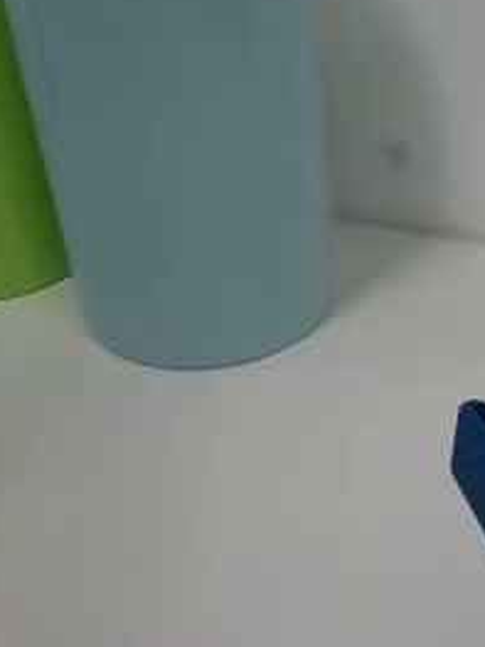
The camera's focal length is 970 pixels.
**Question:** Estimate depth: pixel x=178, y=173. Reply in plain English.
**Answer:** The z-distance from the camera to pixel x=178, y=173 is 45.4 centimetres.

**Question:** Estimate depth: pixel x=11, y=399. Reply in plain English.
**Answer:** The z-distance from the camera to pixel x=11, y=399 is 51.6 centimetres.

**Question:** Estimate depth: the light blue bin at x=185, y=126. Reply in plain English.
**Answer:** The z-distance from the camera to the light blue bin at x=185, y=126 is 43.8 centimetres.

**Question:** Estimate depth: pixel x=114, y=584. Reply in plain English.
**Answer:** The z-distance from the camera to pixel x=114, y=584 is 41.1 centimetres.

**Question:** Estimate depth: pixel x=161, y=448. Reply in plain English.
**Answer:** The z-distance from the camera to pixel x=161, y=448 is 47.5 centimetres.

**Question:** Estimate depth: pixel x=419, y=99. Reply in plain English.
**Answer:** The z-distance from the camera to pixel x=419, y=99 is 56.4 centimetres.

